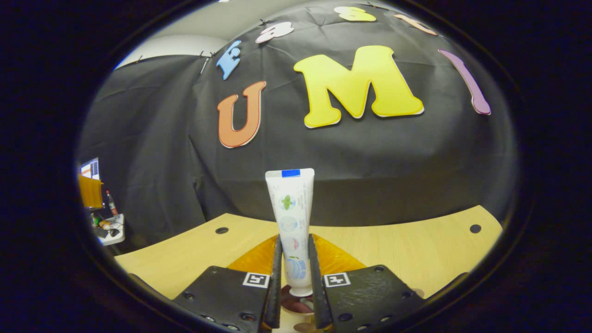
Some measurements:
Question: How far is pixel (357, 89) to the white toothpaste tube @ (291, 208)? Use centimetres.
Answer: Best guess: 40.7 centimetres.

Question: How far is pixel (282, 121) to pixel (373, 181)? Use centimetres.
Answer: Best guess: 33.9 centimetres.

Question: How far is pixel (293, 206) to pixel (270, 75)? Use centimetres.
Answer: Best guess: 59.9 centimetres.

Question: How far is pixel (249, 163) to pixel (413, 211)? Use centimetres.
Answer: Best guess: 58.7 centimetres.

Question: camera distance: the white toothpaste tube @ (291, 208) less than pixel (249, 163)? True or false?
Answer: true

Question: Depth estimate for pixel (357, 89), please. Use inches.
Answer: The camera is 13.1 inches from pixel (357, 89).

